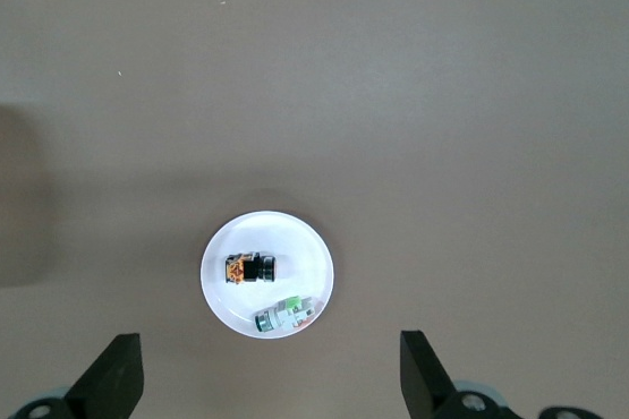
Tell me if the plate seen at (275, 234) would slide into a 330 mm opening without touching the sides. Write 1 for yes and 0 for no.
1

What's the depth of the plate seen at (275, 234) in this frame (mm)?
612

